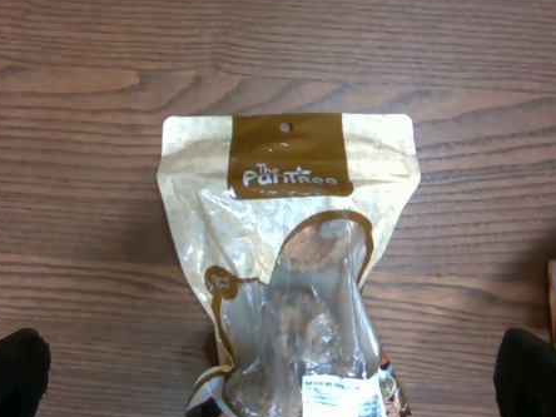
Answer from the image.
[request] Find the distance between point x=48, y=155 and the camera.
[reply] The depth is 25.4 cm.
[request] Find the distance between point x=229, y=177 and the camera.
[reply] The depth is 22.9 cm.
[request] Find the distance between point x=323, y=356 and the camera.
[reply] The depth is 23.2 cm.
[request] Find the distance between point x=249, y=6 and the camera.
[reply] The depth is 25.8 cm.
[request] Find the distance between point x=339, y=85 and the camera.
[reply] The depth is 26.0 cm.
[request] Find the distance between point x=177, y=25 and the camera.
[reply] The depth is 25.7 cm.
